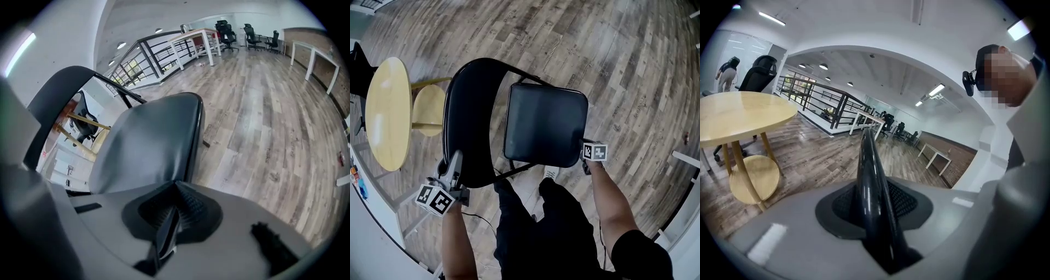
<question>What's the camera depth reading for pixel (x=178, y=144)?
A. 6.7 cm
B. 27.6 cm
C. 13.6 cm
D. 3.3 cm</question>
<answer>C</answer>
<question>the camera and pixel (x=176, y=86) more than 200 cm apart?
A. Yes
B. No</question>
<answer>B</answer>
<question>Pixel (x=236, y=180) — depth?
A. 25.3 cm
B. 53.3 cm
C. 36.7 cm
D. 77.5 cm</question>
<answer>C</answer>
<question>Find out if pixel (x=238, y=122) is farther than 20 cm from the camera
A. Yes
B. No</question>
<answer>A</answer>
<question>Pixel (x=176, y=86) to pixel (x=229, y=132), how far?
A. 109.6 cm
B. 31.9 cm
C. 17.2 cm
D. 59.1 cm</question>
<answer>A</answer>
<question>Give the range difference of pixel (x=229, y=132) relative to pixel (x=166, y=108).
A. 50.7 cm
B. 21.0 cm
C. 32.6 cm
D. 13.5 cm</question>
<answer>C</answer>
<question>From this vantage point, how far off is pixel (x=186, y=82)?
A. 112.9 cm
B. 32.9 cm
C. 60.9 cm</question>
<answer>A</answer>
